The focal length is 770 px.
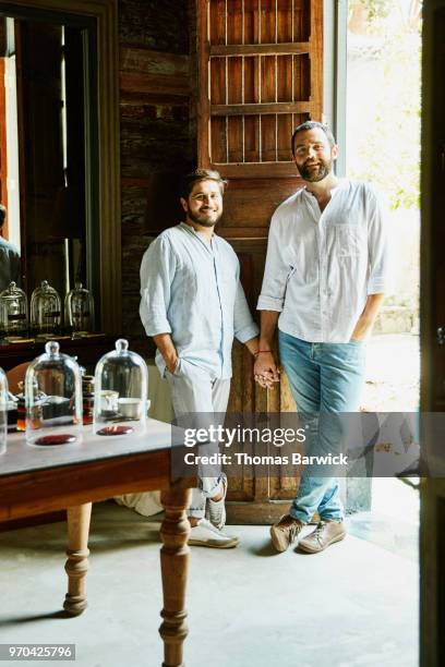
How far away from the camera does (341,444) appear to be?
365cm

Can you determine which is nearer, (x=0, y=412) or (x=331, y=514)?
(x=0, y=412)

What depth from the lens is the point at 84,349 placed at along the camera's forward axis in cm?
427

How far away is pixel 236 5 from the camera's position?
3.82m

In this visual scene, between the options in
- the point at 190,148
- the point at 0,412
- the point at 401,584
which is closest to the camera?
the point at 0,412

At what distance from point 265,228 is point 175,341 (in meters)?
0.78

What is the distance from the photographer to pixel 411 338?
6527 millimetres

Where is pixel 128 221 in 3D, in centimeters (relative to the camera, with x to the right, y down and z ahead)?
(-57, -68, 464)

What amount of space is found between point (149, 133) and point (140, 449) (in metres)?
2.91

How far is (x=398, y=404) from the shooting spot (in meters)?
5.59

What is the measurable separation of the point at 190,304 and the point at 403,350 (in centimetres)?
324

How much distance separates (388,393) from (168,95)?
2.60 m

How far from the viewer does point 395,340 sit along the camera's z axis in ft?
21.5

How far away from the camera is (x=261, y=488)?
4.02 meters

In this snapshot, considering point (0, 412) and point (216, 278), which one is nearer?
point (0, 412)

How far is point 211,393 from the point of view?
3725 mm

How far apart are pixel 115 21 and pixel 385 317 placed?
3.40 metres

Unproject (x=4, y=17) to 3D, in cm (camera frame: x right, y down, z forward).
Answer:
(-121, -176, 426)

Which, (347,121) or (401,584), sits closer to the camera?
(401,584)

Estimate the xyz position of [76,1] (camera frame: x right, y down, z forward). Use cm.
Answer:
(-83, -188, 434)

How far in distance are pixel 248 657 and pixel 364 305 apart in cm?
168

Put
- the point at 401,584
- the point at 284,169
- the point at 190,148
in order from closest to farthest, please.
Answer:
the point at 401,584 → the point at 284,169 → the point at 190,148

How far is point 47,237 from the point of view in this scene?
4621mm
